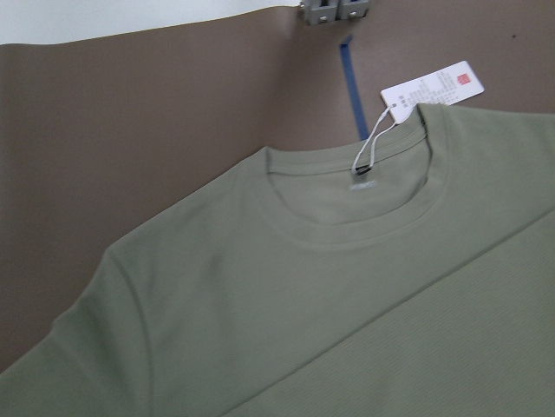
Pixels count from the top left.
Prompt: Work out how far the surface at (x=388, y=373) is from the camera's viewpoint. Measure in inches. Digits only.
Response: 13.0

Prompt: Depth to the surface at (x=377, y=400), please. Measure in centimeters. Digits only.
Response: 32.4

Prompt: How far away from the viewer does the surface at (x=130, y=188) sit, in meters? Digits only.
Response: 0.382

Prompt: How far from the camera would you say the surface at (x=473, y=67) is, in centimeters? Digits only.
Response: 41.9

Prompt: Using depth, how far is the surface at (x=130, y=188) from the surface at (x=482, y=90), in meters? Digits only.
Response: 0.365

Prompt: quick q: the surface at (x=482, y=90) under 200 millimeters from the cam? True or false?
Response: False

